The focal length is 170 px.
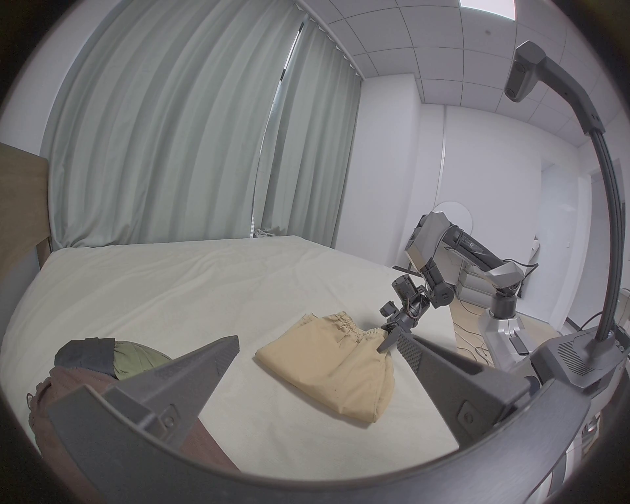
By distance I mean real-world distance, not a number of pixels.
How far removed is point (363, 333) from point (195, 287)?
0.545 meters

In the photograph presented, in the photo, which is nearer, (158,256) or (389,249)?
(158,256)

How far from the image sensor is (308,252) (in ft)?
4.140

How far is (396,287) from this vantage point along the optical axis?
0.421 metres

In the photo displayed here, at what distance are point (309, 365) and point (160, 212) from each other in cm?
117.0

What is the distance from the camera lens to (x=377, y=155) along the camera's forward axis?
200.3 cm

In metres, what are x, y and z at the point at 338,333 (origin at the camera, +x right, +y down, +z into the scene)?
(0.060, 0.209, 0.409)

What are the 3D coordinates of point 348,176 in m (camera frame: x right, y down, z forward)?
(0.467, -1.057, 2.243)

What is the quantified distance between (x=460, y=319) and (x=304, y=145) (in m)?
2.485

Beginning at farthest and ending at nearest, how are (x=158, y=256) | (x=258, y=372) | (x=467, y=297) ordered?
1. (x=467, y=297)
2. (x=158, y=256)
3. (x=258, y=372)

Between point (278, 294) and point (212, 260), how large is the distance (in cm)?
42.0

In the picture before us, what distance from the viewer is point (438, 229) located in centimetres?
36.1

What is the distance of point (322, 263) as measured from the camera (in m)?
1.035

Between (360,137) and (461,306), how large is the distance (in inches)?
103.67

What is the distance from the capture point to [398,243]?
2.377m

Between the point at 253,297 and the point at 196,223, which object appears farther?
the point at 196,223

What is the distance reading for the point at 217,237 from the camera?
1.194 metres

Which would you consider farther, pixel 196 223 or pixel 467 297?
pixel 467 297

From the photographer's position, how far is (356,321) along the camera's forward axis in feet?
1.659

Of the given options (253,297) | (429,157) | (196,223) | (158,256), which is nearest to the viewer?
(253,297)

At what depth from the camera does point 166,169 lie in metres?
0.749

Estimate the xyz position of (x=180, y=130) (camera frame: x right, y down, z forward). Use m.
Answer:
(-0.809, -0.734, 0.720)

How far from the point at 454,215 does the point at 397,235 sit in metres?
0.997
